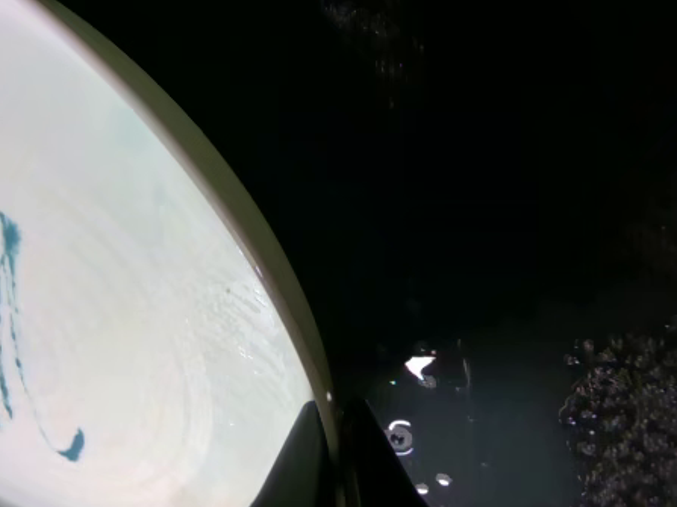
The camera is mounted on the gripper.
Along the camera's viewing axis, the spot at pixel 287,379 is ten centimetres out.
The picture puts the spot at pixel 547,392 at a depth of ten centimetres.
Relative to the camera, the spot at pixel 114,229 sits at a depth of ten centimetres.
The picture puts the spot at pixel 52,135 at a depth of nine centimetres.
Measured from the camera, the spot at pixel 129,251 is ten centimetres away.
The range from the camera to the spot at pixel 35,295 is eleven centimetres.
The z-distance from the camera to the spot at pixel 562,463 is ten centimetres.
